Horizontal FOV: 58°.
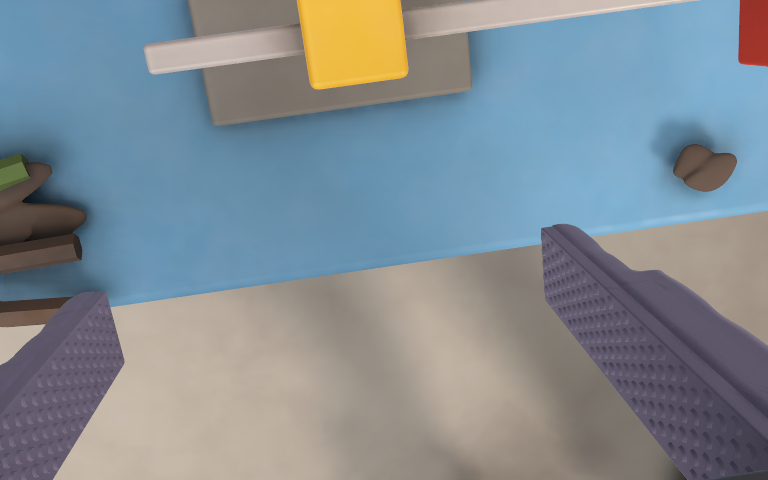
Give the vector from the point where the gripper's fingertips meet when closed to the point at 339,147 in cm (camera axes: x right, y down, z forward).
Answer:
(-1.7, -8.4, 29.4)

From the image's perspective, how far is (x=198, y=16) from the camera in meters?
0.444

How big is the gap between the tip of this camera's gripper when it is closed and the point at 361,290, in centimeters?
78.0

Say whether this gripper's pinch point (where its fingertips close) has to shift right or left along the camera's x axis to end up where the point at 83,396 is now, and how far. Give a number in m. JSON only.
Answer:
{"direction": "left", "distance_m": 0.060}

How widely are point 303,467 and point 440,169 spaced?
70.5 centimetres

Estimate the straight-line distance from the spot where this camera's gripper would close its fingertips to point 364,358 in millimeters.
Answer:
825

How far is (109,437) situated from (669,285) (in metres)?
1.032

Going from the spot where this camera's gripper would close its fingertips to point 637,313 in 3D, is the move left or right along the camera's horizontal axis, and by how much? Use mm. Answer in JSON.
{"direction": "right", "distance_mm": 68}

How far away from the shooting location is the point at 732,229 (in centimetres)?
99.9

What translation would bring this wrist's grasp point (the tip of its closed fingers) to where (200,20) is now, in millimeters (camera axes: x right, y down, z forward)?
(-103, -159, 238)

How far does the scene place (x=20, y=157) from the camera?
46.5cm

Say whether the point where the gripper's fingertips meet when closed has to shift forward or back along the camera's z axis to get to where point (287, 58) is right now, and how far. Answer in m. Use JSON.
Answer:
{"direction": "forward", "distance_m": 0.249}

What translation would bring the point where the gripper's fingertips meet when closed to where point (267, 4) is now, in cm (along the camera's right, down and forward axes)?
(-6.0, -16.9, 23.8)

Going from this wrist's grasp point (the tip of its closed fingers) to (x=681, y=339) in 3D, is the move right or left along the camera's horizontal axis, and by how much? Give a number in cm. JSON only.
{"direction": "right", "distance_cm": 7.2}

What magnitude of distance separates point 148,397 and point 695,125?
0.825 metres

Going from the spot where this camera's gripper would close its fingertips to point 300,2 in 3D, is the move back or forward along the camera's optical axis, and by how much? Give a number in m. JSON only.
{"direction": "forward", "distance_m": 0.123}

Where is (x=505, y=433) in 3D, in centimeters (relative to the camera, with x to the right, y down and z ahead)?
(19.0, 30.2, 107.3)

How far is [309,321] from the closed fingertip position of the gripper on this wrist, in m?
0.798

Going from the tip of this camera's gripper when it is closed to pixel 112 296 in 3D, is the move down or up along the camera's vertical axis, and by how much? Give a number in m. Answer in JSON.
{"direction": "down", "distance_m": 0.026}

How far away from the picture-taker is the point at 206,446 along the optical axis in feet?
3.415
